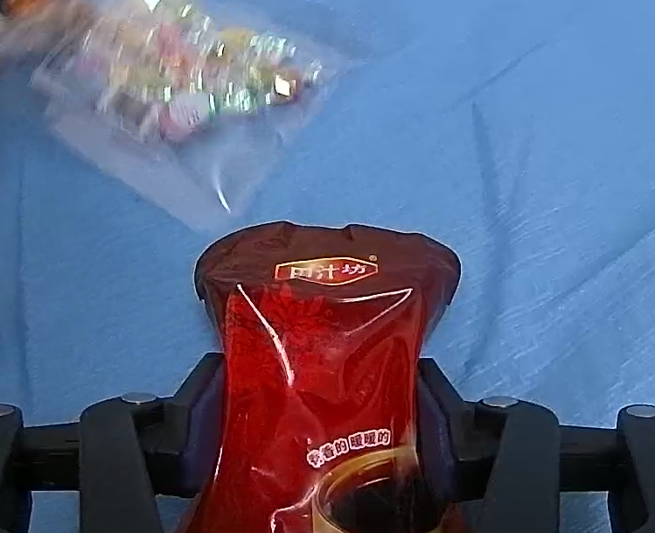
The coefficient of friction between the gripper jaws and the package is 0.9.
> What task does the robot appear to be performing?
Gripping a packaged item
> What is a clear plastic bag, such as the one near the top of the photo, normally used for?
Holding and protecting small items
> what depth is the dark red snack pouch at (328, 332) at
about 4.9 inches
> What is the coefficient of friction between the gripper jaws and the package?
The coefficient of friction between the gripper jaws and the package is 0.9.
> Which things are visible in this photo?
The photo shows a shiny red package, black gripper jaws, a clear plastic bag with colourful contents, part of an orange-brown object and a blue cloth.
